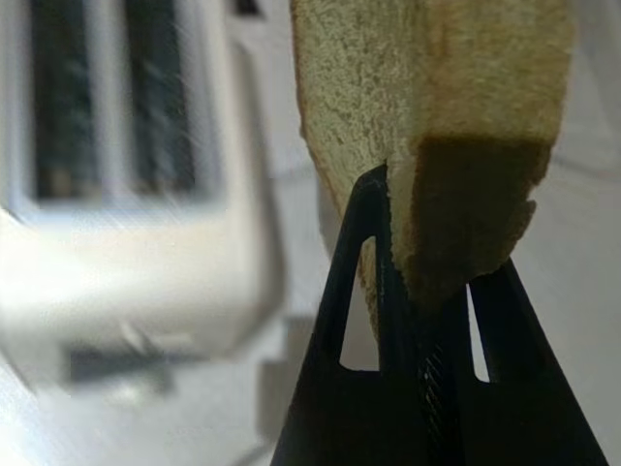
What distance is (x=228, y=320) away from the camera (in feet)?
0.882

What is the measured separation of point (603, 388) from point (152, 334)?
0.383 meters

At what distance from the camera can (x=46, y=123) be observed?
251 mm

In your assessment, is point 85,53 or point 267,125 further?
point 267,125

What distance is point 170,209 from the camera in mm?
250

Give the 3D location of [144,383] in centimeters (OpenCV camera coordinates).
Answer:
(-9.9, 9.0, 38.5)

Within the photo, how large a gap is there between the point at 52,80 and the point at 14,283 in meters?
0.085

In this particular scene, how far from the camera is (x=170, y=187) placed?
0.836ft

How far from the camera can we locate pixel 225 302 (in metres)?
0.259

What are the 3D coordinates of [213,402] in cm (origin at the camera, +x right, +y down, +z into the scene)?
(-5.9, 10.4, 39.1)

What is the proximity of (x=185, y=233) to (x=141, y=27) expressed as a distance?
3.91 inches

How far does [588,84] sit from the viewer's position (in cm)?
59.9

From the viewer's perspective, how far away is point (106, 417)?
374 millimetres

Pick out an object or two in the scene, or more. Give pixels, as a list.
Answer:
- tan crust [428, 62]

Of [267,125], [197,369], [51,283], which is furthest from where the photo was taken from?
[267,125]

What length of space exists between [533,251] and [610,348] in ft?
0.330

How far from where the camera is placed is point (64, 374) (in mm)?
301

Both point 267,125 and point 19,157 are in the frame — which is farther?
point 267,125
